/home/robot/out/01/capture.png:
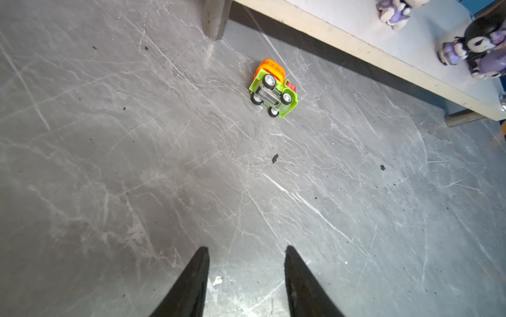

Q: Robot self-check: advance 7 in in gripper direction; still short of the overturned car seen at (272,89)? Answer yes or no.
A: No.
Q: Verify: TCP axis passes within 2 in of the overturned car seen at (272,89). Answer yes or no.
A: No.
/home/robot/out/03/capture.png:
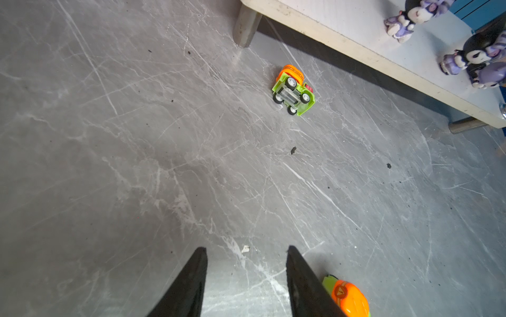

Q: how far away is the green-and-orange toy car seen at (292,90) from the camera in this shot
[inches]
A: About 7.8 in.
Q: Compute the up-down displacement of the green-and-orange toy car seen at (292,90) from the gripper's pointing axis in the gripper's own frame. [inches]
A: 2.3 in up.
